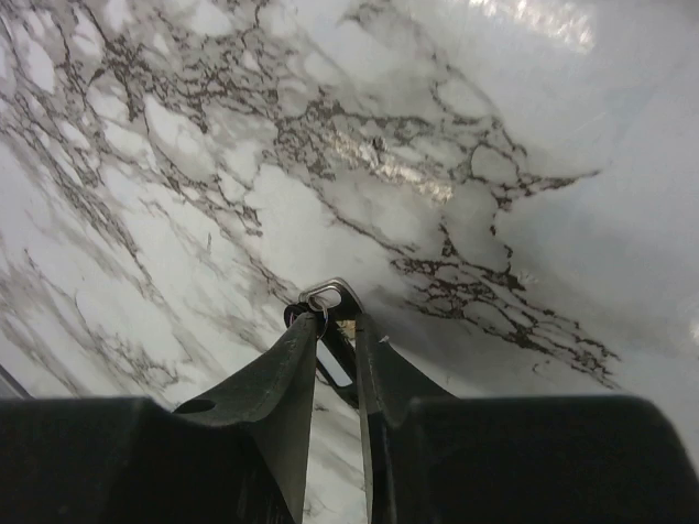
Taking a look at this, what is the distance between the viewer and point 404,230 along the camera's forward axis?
0.129 m

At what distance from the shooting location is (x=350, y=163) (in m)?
0.130

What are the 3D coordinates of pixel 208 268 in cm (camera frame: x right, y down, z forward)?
(-6.1, 0.3, 18.7)

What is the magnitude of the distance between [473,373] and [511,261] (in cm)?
4.1

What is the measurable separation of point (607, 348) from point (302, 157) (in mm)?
103

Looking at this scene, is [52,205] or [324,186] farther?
[52,205]

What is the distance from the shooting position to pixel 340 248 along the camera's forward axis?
14.4 cm

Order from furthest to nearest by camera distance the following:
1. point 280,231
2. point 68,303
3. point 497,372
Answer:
point 68,303 > point 280,231 > point 497,372

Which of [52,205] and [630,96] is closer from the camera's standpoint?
[630,96]

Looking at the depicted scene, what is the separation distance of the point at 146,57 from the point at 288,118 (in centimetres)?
6.7

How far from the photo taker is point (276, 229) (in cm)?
15.7

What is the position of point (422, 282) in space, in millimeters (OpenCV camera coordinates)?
(22, 6, 133)

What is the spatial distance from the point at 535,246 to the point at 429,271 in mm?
32

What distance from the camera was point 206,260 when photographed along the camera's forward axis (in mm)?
186

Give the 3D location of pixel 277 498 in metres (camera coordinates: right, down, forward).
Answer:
(-0.012, 0.039, 0.070)

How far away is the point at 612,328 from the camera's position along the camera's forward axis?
10.8 cm

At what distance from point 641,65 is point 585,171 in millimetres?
23

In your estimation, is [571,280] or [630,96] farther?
[571,280]

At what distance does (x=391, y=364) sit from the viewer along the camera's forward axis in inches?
3.74

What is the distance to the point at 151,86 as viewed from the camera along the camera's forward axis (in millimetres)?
162

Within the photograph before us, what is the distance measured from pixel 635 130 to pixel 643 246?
2.6 centimetres

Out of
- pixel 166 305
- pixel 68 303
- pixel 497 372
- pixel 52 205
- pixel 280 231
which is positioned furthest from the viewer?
pixel 68 303

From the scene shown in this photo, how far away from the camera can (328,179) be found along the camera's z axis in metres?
0.136
